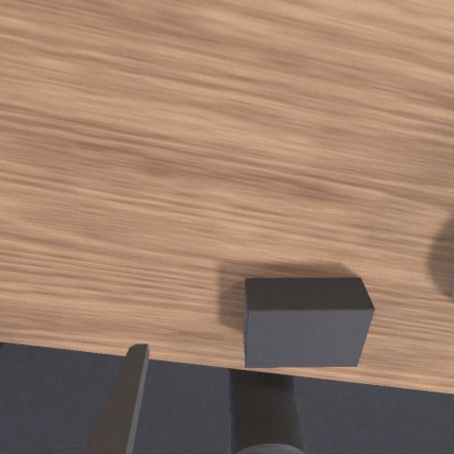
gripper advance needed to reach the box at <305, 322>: 0.11 meters
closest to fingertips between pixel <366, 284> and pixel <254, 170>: Pixel <254, 170>
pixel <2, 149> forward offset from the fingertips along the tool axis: 0.15 meters
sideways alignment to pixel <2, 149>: 0.16 meters to the left
